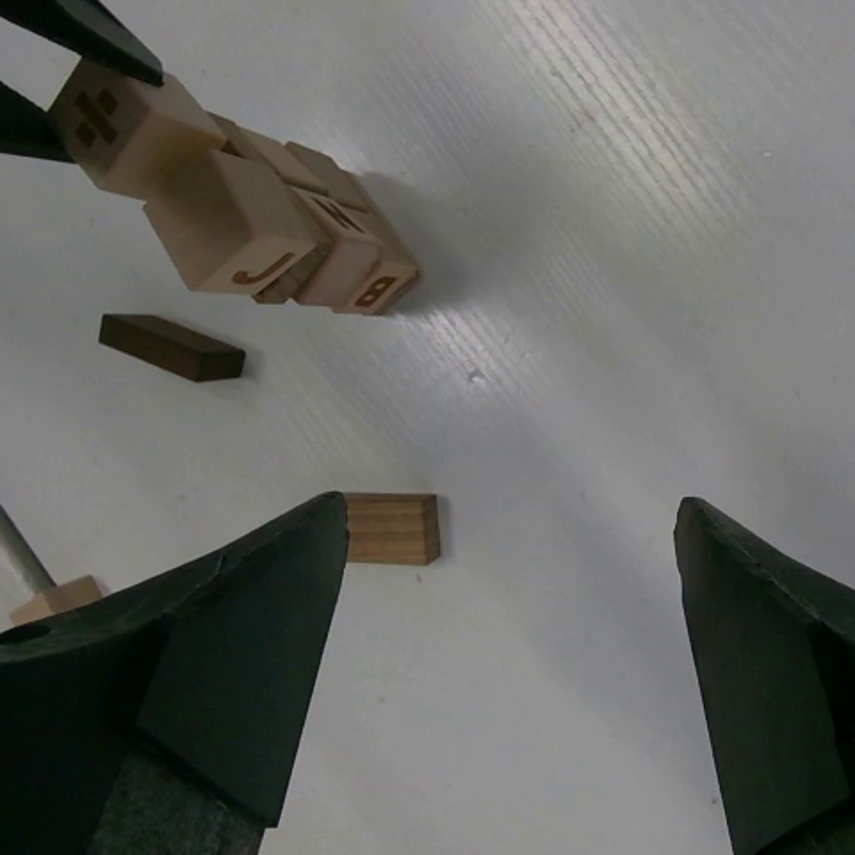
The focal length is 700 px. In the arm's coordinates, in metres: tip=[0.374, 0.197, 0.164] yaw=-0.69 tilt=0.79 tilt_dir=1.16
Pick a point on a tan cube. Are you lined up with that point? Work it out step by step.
Tan cube: at (130, 132)
Spot straight below the gripper: (624, 425)
Gap right in the image ≈ -0.116 m
Gap up in the image ≈ 0.094 m
Image right, in the arm's axes = (cos(yaw), sin(yaw)) = (cos(-0.69), sin(-0.69)) = (0.771, -0.637)
Image up, in the arm's axes = (-sin(yaw), cos(yaw)) = (0.637, 0.771)
Move = gap right × image right + gap up × image up = -0.116 × (0.771, -0.637) + 0.094 × (0.637, 0.771) = (-0.030, 0.146) m
New position = tip + move = (0.374, 0.197) + (-0.030, 0.146) = (0.344, 0.343) m
Distance to move = √((-0.030)² + 0.146²) = 0.149 m
Lined up (within 0.02 m)? 0.149 ≥ 0.02, so no
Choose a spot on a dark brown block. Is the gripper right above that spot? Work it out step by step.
Dark brown block: at (154, 339)
Spot straight below the gripper: (624, 425)
Gap right in the image ≈ -0.212 m
Gap up in the image ≈ 0.037 m
Image right, in the arm's axes = (cos(yaw), sin(yaw)) = (cos(-0.69), sin(-0.69)) = (0.771, -0.637)
Image up, in the arm's axes = (-sin(yaw), cos(yaw)) = (0.637, 0.771)
Move = gap right × image right + gap up × image up = -0.212 × (0.771, -0.637) + 0.037 × (0.637, 0.771) = (-0.140, 0.164) m
New position = tip + move = (0.374, 0.197) + (-0.140, 0.164) = (0.234, 0.361) m
Distance to move = √((-0.140)² + 0.164²) = 0.216 m
Lined up (within 0.02 m)? 0.216 ≥ 0.02, so no
